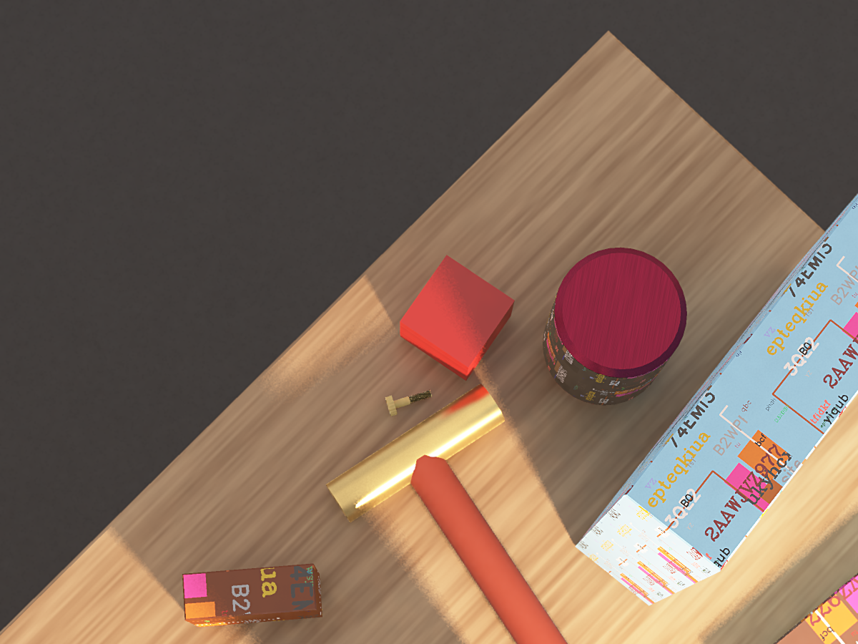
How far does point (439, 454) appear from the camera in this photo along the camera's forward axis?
4.019ft

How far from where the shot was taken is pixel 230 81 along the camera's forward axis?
7.402 ft

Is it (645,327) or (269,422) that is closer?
(645,327)

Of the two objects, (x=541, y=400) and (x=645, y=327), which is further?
(x=541, y=400)

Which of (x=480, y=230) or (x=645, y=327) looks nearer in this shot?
(x=645, y=327)

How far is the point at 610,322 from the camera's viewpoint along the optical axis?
1.152m

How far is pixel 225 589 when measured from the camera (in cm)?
114.9

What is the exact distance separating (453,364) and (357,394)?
6.5 cm

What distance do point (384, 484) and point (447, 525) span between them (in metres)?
0.044

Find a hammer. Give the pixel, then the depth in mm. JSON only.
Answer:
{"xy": [451, 506], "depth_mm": 1216}

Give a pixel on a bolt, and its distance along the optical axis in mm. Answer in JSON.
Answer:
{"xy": [405, 401], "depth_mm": 1245}

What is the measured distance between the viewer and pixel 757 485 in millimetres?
958

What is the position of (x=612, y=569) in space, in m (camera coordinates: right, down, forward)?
(0.107, 0.144, 1.207)

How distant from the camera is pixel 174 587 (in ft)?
4.039

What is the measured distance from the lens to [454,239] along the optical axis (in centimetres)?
127.3

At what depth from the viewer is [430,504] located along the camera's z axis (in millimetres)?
1222

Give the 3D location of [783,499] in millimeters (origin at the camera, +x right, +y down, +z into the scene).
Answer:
(212, 106, 1245)

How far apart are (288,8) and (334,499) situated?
3.740ft

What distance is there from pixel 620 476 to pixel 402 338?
6.12 inches
